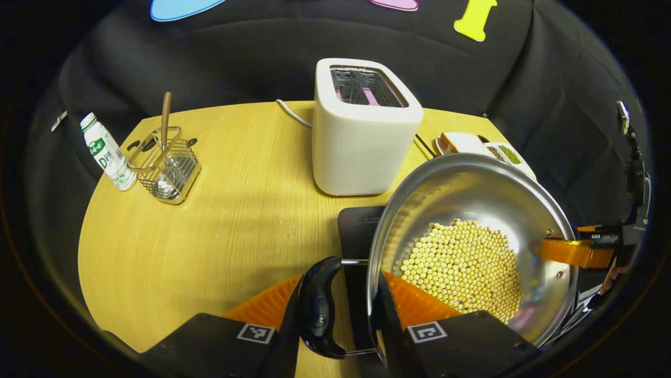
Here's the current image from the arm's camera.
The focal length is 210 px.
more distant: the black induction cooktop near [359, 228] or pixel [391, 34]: pixel [391, 34]
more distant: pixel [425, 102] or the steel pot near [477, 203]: pixel [425, 102]
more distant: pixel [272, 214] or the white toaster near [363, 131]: pixel [272, 214]
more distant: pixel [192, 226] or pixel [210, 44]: pixel [210, 44]
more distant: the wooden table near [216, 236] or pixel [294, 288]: the wooden table near [216, 236]
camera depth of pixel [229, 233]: 26.2 centimetres
